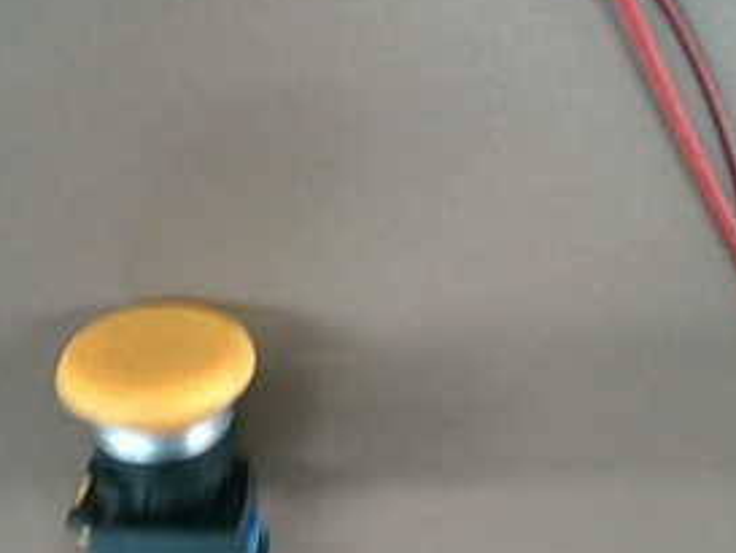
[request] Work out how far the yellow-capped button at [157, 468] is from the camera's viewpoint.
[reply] 204 millimeters
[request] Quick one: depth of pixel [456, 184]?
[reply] 210 millimeters
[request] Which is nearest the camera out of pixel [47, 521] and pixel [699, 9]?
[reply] Pixel [699, 9]
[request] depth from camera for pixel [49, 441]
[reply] 233 millimeters
